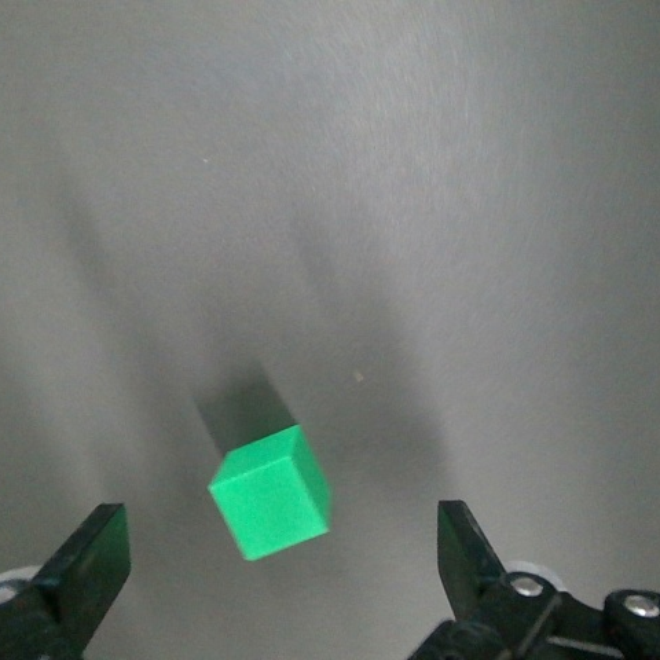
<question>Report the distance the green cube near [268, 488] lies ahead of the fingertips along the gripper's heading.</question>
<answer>~0.043 metres</answer>
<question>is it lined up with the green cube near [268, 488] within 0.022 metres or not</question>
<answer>Yes</answer>
